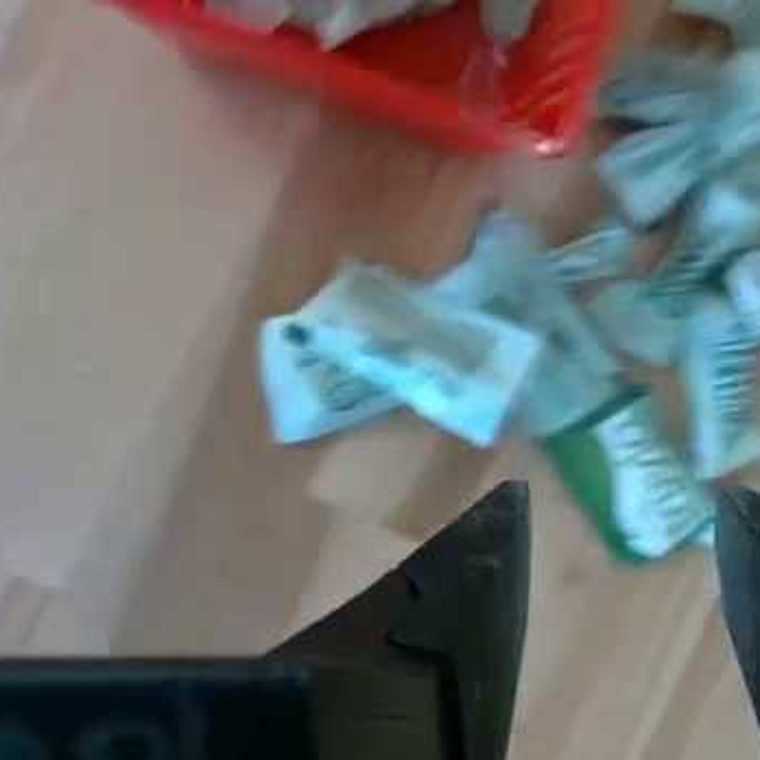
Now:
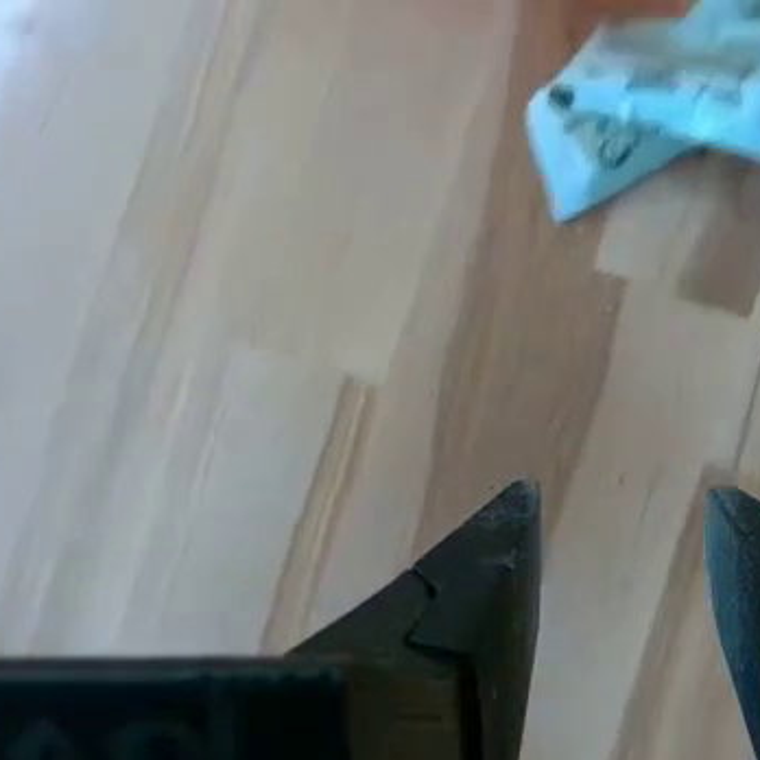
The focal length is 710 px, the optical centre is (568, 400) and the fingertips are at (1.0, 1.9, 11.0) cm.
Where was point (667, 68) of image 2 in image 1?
[401, 342]
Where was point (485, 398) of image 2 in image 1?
[175, 610]
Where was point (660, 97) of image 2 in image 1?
[391, 367]
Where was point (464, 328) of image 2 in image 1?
[161, 538]
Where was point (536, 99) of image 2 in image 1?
[273, 323]
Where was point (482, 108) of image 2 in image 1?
[218, 310]
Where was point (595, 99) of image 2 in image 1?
[330, 346]
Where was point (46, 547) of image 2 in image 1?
out of view
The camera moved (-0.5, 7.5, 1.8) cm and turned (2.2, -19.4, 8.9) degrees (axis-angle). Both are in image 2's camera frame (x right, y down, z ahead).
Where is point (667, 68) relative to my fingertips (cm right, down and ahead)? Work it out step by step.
Match in image 1: (401, 342)
Lens distortion: small
Corrected for the turn = (401, 342) rotated by (-2.2, 19.4, -8.9) degrees = (639, 378)
Shift in y = 378 - 68 = 310 px
Pixels from centre = 378 - 400 = -22 px
Depth = (focal length * move down - pixels from centre * move ahead) / shift = (710 * 7.5 - (-22) * 1.8) / 310 = (5325 - (-39.6)) / 310 = 5364.6 / 310 = 17.3 cm
Right of the camera = (x - centre x) * depth / focal length = (667 - 568) * 17.3 / 710 = 2.4 cm
Down from the camera = (y - centre y) * depth / focal length = (68 - 400) * 17.3 / 710 = -8.1 cm
From the fingertips = (right, down, depth) - fingertips = (2.4, -8.1, 17.3) - (1.0, 1.9, 11.0) = (1.4, -10.0, 6.3) cm
Is that point where the fingertips would close? no
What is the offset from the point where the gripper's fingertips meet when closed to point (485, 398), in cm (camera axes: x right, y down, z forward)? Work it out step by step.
Match in image 1: (175, 610)
Lens distortion: small
Corrected for the turn = (175, 610) rotated by (-2.2, 19.4, -8.9) degrees = (479, 651)
Shift in y = 651 - 398 = 253 px
Pixels from centre = 651 - 400 = 251 px
Depth = (focal length * move down - pixels from centre * move ahead) / shift = (710 * 7.5 - 251 * 1.8) / 253 = (5325 - 451.8) / 253 = 4873.2 / 253 = 19.3 cm
Right of the camera = (x - centre x) * depth / focal length = (485 - 568) * 19.3 / 710 = -2.3 cm
Down from the camera = (y - centre y) * depth / focal length = (398 - 400) * 19.3 / 710 = -0.1 cm
From the fingertips = (right, down, depth) - fingertips = (-2.3, -0.1, 19.3) - (1.0, 1.9, 11.0) = (-3.3, -2.0, 8.3) cm
Is that point where the fingertips would close? no
